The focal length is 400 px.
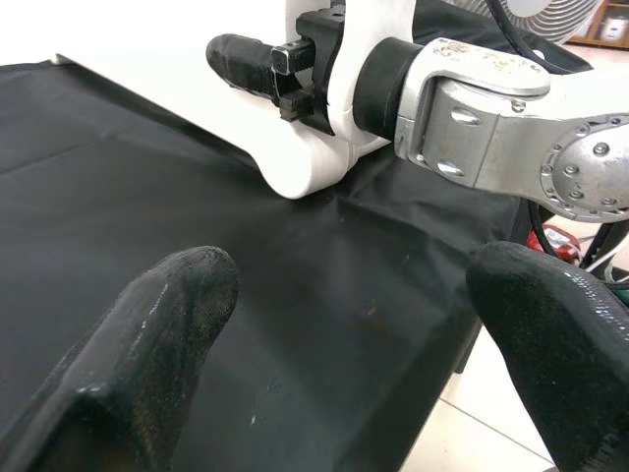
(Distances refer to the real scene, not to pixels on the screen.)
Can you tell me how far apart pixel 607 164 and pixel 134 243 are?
24.1 centimetres

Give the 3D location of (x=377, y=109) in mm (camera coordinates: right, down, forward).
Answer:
(28, -58, 186)

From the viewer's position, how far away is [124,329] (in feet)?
0.202

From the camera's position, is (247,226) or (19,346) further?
(247,226)

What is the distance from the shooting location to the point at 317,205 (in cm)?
27.5

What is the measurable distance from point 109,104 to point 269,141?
8.32 inches

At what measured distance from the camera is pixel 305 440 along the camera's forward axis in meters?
0.160

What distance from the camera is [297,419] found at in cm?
16.5

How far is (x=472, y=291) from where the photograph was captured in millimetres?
100

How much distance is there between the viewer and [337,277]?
22.4 cm

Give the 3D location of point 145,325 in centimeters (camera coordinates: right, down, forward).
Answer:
(-2.8, 1.5, 6.4)

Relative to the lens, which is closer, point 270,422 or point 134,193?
point 270,422

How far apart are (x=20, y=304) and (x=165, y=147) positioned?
0.164 meters

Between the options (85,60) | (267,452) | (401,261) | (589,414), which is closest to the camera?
(589,414)

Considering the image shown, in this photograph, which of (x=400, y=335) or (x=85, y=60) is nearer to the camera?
(x=400, y=335)

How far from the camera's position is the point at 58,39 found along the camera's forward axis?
1.369ft

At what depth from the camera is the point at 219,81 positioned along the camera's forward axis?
26.6 cm

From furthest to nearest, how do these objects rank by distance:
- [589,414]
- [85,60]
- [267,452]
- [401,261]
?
[85,60] > [401,261] > [267,452] > [589,414]

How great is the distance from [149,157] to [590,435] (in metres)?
0.318

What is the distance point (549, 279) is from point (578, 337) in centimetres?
1.2

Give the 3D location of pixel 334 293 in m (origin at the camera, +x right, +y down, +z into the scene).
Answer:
(0.009, 0.032, 0.215)

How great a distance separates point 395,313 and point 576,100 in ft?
0.403

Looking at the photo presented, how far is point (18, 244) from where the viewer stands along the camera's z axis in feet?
0.767
